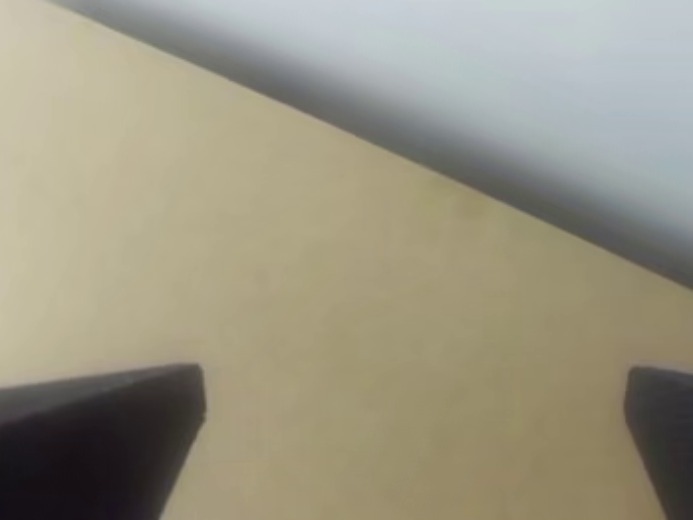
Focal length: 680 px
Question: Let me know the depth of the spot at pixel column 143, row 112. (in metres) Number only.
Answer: 0.461

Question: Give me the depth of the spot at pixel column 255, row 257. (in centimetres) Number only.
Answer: 39.0

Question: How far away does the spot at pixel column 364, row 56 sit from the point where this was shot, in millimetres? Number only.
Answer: 545

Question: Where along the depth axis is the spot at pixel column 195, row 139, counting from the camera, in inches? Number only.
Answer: 17.5

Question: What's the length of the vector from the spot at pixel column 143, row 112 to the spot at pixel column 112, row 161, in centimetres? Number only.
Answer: 5.0

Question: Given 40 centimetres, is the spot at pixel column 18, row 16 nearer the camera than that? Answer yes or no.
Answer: no

